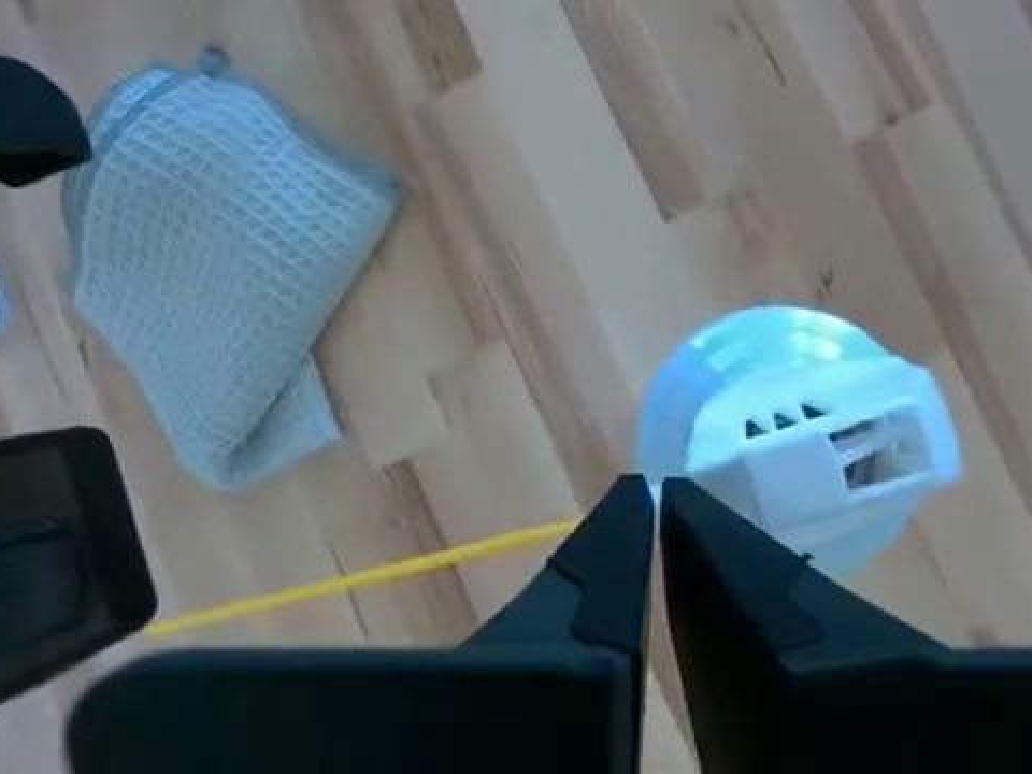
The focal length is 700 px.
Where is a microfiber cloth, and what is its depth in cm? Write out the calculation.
Pixel: (226, 222)
Edge pixels: (169, 436), (257, 90)
Apparent size = √((257 - 169)² + (436 - 90)²) = 357 px
True size ≈ 16.7 cm
Depth = focal length × true size / apparent size = 700 × 16.7 / 357 = 32.7 cm
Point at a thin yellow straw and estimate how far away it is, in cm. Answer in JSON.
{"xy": [426, 562], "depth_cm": 33.9}
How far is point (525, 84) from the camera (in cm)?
33.1
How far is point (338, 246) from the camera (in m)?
0.319
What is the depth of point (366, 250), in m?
0.330
